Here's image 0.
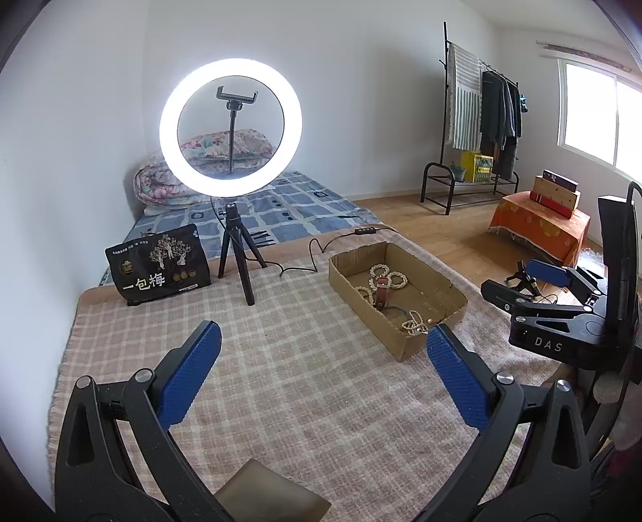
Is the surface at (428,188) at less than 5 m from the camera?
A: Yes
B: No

A

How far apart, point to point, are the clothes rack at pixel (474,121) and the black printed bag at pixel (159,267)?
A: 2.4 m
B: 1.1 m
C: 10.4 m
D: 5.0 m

A

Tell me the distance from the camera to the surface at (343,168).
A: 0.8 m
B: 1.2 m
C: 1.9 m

C

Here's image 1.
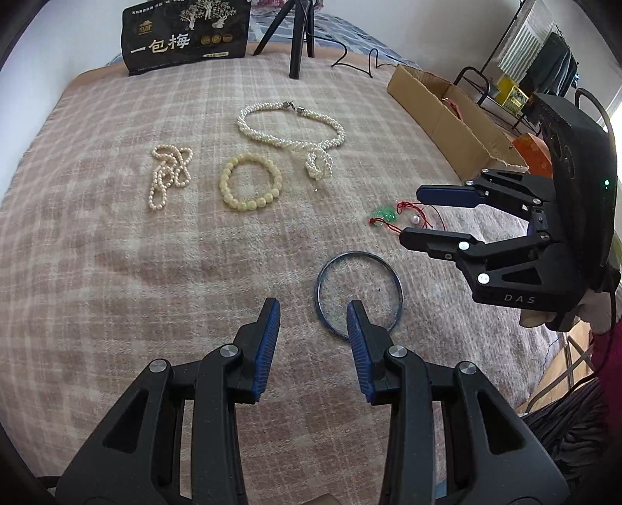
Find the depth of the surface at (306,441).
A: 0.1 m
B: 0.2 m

A

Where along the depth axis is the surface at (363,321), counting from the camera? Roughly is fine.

0.1 m

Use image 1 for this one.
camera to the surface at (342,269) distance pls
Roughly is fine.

0.2 m

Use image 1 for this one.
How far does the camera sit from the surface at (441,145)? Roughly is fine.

0.3 m

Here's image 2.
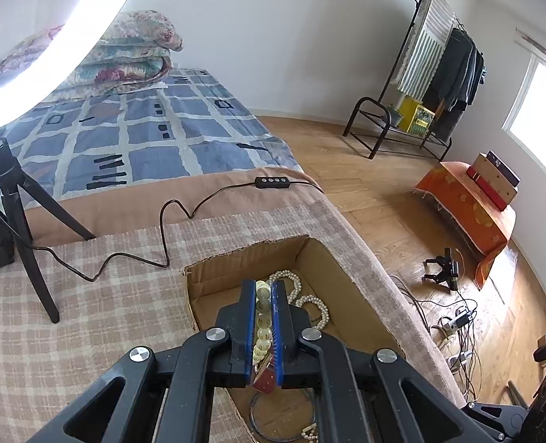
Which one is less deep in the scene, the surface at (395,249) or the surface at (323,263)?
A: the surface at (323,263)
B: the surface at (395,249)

A

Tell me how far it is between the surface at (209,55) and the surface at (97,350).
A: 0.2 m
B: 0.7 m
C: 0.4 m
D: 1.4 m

D

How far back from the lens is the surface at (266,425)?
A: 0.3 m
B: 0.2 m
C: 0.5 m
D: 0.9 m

B

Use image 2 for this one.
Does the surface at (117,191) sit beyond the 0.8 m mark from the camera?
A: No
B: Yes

A

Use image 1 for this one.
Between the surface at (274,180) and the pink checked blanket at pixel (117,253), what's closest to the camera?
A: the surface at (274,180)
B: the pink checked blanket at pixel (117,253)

B

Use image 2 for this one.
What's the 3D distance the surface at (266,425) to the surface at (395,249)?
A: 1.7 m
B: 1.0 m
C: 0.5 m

B

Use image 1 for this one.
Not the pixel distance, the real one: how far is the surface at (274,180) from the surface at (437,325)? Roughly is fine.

0.2 m

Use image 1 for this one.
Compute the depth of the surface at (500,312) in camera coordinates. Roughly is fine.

0.2 m

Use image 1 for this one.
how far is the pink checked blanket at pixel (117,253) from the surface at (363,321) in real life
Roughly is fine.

0.2 m

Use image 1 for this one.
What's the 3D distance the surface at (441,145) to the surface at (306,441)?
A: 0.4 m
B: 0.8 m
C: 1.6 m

A

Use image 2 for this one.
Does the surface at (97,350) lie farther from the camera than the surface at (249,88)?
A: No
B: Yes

A

